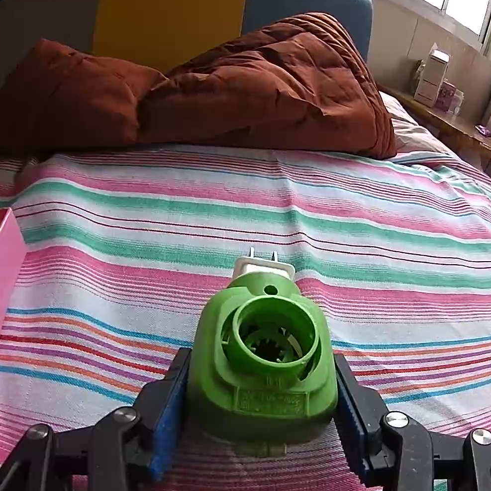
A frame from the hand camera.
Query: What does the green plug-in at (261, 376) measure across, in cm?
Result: 4.7 cm
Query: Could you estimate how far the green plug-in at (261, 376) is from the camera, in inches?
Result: 3.4 in
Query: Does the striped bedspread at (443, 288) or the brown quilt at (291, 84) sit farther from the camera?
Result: the brown quilt
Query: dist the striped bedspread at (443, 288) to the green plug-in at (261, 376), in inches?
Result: 6.6 in
